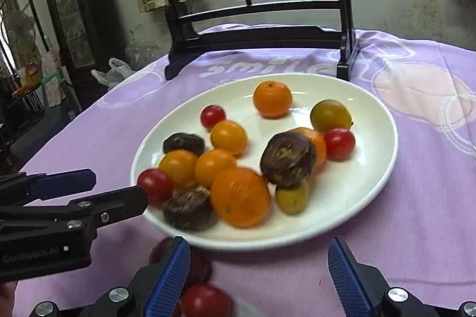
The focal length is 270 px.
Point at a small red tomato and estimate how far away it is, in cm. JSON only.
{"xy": [341, 143], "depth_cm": 23.0}
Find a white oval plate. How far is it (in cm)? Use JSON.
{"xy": [345, 187], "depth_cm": 21.7}
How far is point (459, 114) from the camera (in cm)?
25.9
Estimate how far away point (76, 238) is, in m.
0.091
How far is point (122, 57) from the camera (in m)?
1.400
